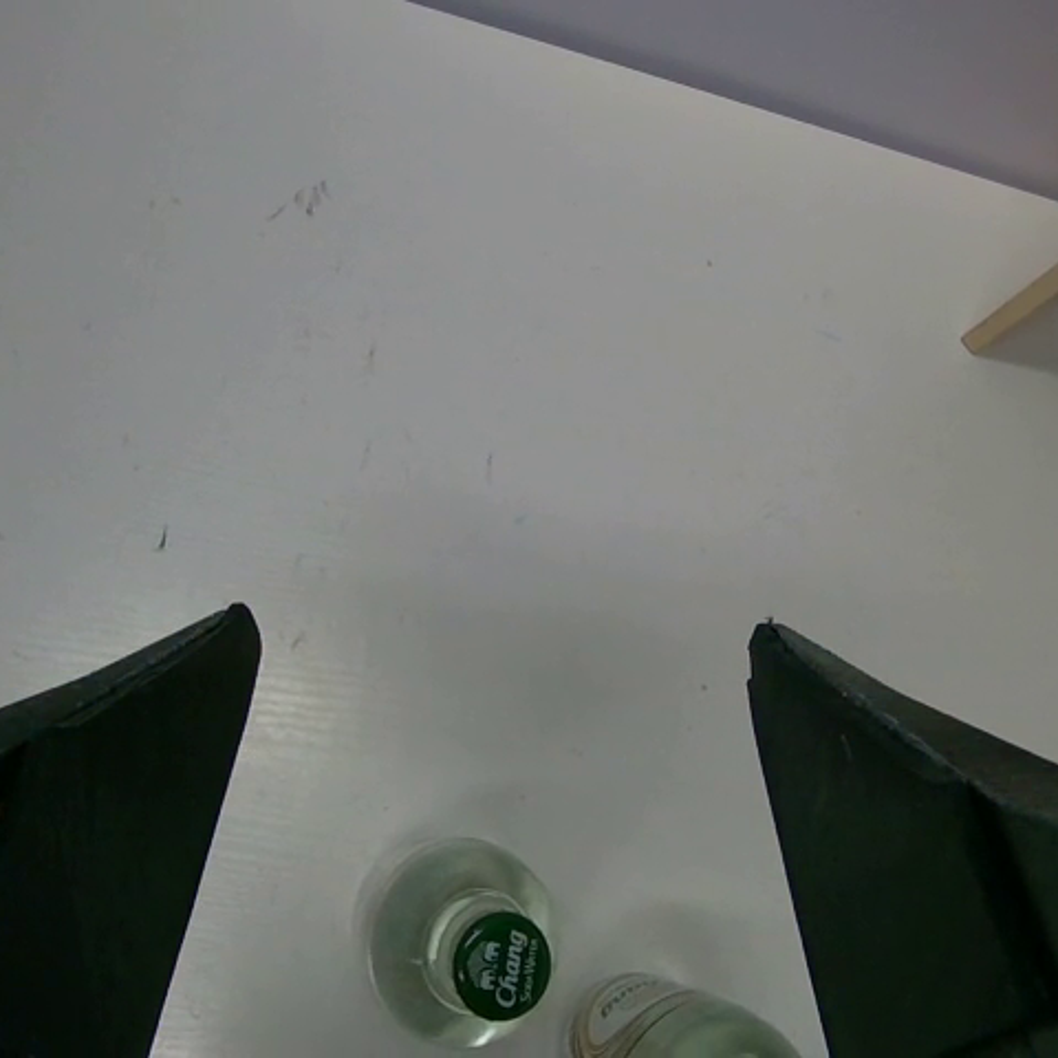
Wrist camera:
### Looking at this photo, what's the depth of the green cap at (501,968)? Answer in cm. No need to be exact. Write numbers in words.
twenty-three centimetres

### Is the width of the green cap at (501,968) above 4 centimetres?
no

